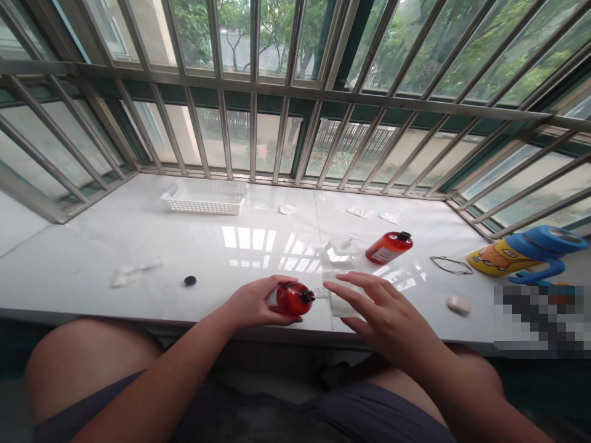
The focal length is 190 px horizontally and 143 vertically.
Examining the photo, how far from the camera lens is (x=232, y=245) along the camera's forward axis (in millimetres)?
1355

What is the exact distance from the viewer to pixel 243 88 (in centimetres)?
52.3

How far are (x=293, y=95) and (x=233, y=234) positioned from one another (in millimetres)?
1011

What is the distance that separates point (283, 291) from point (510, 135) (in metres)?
1.011

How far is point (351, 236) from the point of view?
19.98 inches

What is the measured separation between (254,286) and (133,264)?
352 mm

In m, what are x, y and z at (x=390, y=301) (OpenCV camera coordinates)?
(0.124, 0.140, 0.269)

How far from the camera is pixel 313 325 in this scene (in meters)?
0.427

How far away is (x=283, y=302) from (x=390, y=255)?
1.102 ft

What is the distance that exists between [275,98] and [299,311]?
0.778 meters

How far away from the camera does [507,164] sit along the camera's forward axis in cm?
77.4

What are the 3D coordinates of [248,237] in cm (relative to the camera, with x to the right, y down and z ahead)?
(-31.6, 14.3, 124.3)

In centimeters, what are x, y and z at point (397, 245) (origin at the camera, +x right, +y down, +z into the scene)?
(25.7, 8.0, 51.4)

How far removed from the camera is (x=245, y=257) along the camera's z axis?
1510mm

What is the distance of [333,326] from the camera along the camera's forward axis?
42.4 cm

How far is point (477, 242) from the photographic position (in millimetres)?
805

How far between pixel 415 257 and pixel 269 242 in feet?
2.853

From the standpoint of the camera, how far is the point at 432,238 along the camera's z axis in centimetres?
98.4
